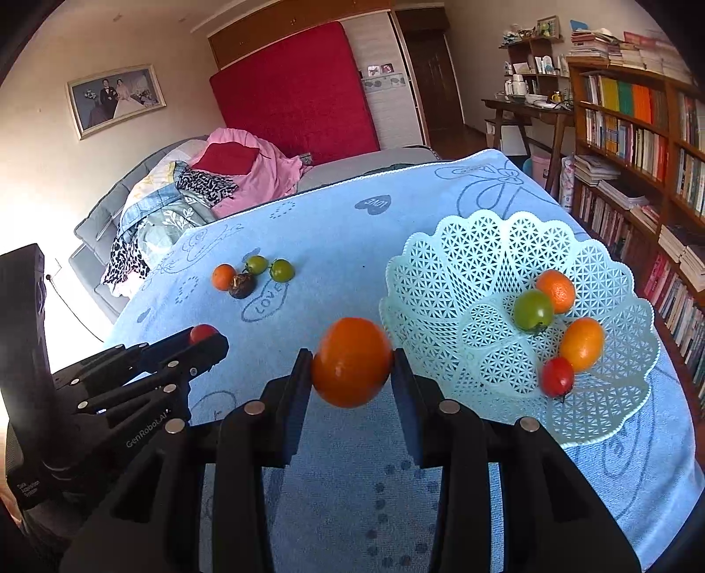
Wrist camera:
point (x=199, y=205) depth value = 1108 millimeters
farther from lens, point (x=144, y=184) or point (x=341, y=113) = point (x=341, y=113)
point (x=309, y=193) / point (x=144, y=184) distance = 1284 millimeters
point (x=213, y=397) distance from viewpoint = 238 millimeters
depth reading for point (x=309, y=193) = 578 millimeters
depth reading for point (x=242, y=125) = 2807 millimeters
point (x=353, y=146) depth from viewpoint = 2843 millimeters
